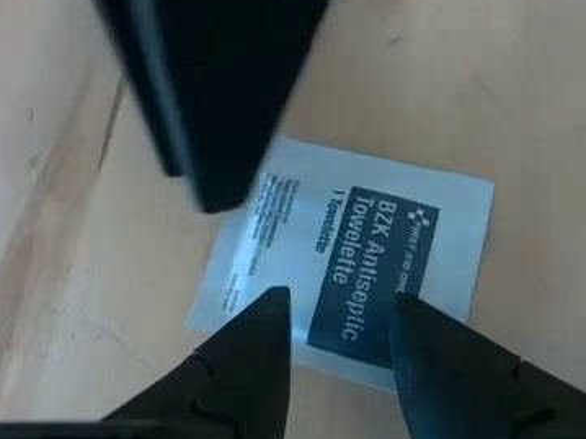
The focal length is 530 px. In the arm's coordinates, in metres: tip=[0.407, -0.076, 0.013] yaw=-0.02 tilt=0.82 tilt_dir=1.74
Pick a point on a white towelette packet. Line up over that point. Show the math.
White towelette packet: pixel (345, 258)
Going straight down, the gripper lands at: (340, 318)
Gap right in the picture ≈ 0.002 m
Gap up in the picture ≈ 0.013 m
Picture right, in the arm's axes = (cos(yaw), sin(yaw)) = (cos(-0.02), sin(-0.02)) = (1.000, -0.020)
Picture up, in the arm's axes = (-sin(yaw), cos(yaw)) = (0.020, 1.000)
Move = gap right × picture right + gap up × picture up = 0.002 × (1.000, -0.020) + 0.013 × (0.020, 1.000) = (0.002, 0.013) m
Goal = tip + move = (0.407, -0.076) + (0.002, 0.013) = (0.409, -0.063) m
Length of the move = √(0.002² + 0.013²) = 0.013 m
Already lined up (within 0.02 m)? 0.013 < 0.02, so yes
